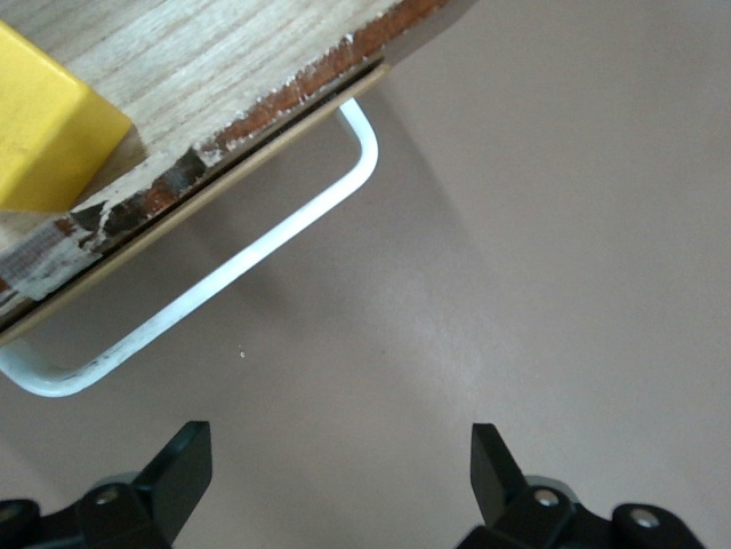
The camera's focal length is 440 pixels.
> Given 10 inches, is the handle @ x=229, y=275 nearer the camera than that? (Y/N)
Y
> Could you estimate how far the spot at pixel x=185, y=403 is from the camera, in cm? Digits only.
31.7
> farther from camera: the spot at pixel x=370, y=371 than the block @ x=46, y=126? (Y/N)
Y
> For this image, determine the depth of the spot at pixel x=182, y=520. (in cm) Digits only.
12.9
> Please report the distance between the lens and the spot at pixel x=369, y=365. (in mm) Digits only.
343
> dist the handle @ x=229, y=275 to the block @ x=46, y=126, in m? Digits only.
0.075
